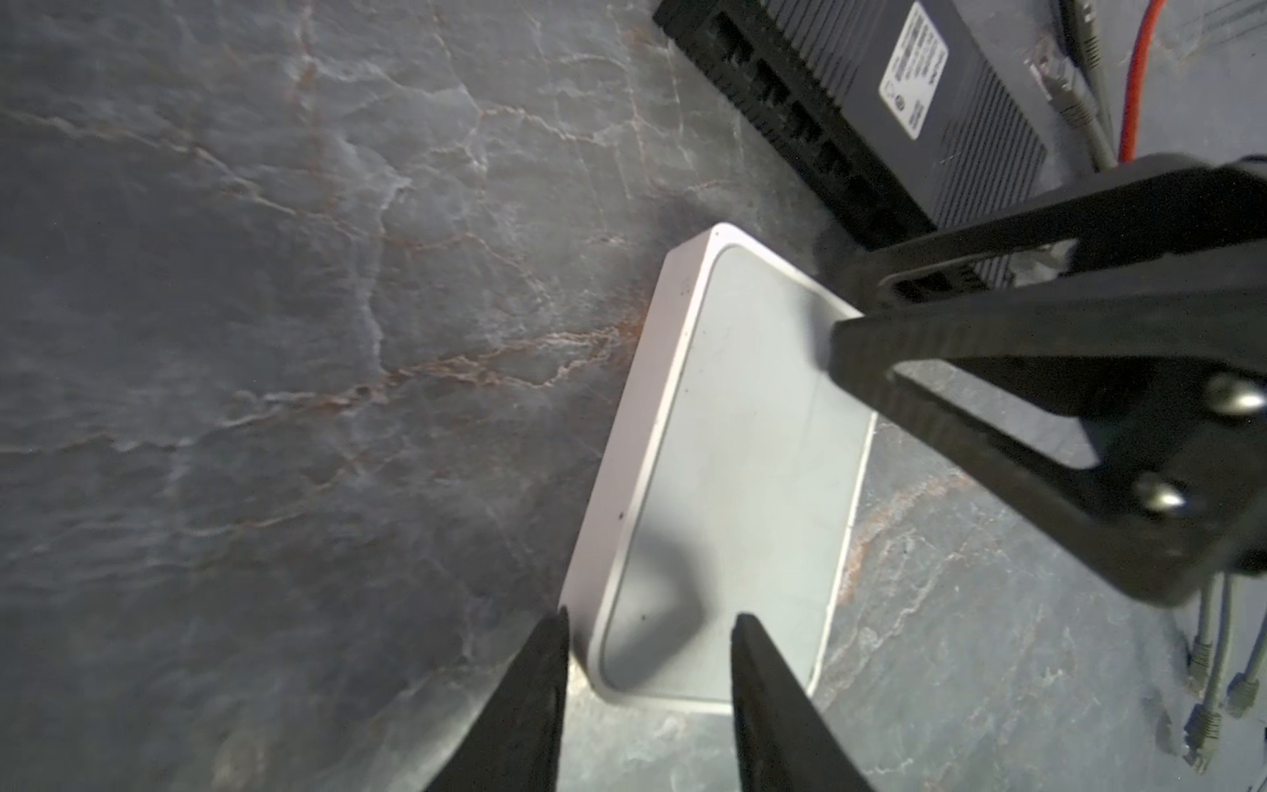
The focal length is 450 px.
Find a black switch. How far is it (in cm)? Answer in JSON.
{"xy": [961, 117], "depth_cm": 14.4}
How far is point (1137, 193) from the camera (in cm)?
10.7
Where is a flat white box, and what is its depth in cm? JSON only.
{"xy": [740, 466], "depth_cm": 10.7}
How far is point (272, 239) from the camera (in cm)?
8.5
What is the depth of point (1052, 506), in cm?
9.4
